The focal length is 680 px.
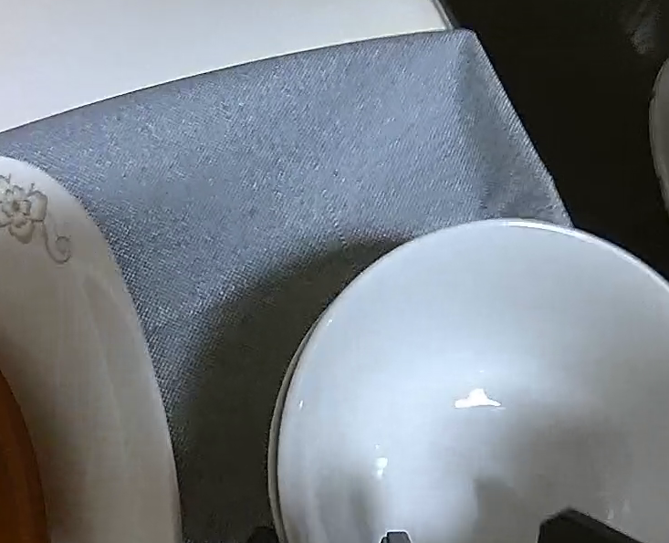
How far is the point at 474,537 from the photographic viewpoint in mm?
170

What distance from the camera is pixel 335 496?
15.0 centimetres

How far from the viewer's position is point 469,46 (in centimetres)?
26.2

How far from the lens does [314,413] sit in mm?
146

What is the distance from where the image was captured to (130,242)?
0.217 meters

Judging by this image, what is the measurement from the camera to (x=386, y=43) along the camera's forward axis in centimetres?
25.7

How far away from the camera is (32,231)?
0.177 meters

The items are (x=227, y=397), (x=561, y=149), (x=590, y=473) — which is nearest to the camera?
(x=590, y=473)

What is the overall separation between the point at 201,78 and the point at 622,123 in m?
0.168

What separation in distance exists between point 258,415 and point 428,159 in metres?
0.108

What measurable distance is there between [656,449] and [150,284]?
6.22 inches

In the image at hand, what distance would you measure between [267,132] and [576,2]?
168 millimetres

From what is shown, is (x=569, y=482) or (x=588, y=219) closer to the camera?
(x=569, y=482)

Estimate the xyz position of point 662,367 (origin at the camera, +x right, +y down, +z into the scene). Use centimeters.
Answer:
(8.6, 2.3, 16.5)

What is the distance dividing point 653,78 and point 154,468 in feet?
0.859

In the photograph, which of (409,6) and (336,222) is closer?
(336,222)

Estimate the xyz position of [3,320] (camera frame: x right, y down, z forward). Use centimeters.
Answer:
(-9.2, 1.1, 17.4)

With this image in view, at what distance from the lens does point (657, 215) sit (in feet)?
0.807

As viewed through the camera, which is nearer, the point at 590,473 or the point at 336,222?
the point at 590,473

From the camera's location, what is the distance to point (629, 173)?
0.829ft

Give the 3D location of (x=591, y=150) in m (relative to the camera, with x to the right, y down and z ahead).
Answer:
(0.101, -0.051, 0.256)

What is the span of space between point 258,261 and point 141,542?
3.87 inches

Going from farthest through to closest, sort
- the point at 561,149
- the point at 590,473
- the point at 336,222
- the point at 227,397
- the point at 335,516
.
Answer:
the point at 561,149
the point at 336,222
the point at 227,397
the point at 590,473
the point at 335,516
